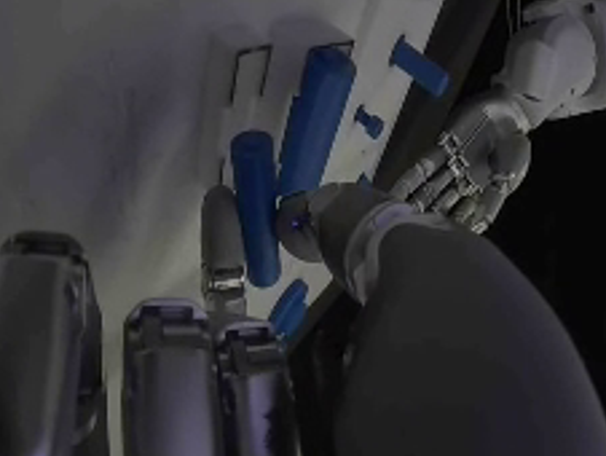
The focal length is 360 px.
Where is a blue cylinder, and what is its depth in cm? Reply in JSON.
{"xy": [328, 76], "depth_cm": 14.0}
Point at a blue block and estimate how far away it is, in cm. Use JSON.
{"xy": [433, 76], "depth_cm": 22.6}
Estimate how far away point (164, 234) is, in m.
0.151
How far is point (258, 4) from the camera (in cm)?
12.1
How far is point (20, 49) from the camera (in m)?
0.063
